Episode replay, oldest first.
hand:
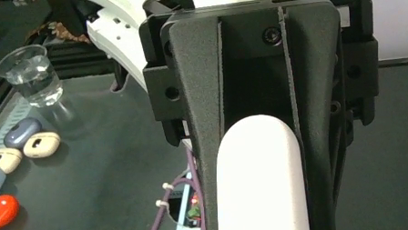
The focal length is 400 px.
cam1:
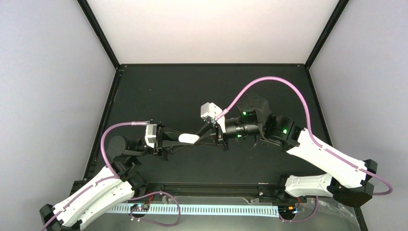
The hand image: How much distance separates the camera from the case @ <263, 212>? About 4.1 inches.
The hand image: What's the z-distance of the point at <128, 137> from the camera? About 27.1 inches.
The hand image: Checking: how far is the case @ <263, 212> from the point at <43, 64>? About 29.5 inches.
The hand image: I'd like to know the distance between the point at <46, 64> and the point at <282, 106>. About 27.7 inches.
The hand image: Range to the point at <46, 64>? About 30.7 inches.
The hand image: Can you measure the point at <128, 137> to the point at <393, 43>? About 20.2 inches.
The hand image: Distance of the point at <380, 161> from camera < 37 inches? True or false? True.
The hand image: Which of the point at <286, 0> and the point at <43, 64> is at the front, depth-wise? The point at <286, 0>.
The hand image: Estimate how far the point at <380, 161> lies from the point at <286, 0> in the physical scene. About 17.4 inches.
